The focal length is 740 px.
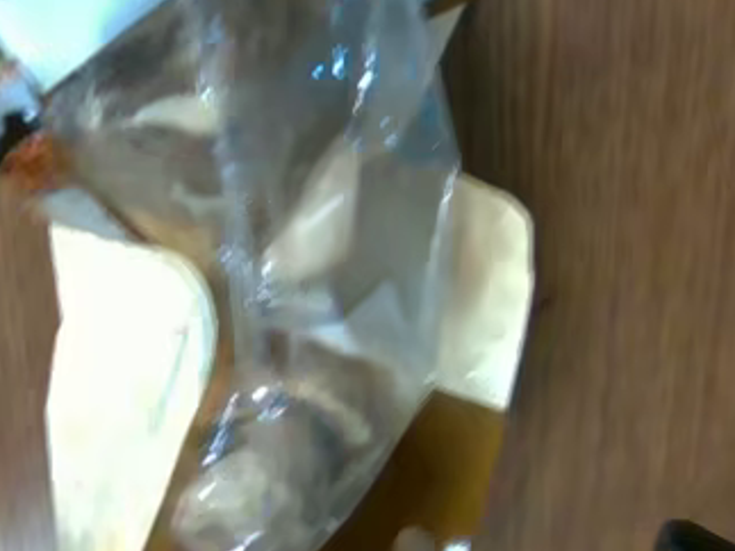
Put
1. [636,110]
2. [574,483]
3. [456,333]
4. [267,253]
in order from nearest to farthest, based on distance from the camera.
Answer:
[267,253] → [456,333] → [636,110] → [574,483]

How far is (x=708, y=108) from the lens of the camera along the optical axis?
0.545 feet

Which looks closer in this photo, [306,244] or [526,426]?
[306,244]

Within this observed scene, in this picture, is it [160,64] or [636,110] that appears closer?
[160,64]

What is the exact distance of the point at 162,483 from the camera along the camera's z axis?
110mm

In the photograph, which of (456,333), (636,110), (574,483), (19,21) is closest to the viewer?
(19,21)

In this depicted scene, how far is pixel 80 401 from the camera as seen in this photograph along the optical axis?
4.95 inches

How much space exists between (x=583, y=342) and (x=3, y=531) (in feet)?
0.49

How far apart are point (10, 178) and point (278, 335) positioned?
0.149 ft

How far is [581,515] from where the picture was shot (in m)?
0.19

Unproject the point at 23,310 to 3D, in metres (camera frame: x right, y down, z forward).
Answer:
(-0.080, 0.008, 0.163)

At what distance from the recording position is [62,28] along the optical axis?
84 mm

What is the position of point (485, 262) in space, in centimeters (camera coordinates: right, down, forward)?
(2.1, -0.2, 14.0)

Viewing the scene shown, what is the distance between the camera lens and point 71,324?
0.434 ft

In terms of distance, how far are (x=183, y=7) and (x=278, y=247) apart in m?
0.04

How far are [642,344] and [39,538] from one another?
155mm

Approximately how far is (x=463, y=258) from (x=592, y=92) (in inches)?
2.03

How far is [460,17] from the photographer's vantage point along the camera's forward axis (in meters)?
0.16

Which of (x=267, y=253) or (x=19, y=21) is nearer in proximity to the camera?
(x=19, y=21)

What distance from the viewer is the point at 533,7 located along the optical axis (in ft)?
0.52

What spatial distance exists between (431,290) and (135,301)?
49 millimetres

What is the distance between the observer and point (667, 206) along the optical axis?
0.17 metres

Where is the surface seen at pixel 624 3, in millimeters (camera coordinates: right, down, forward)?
(51, -55, 159)
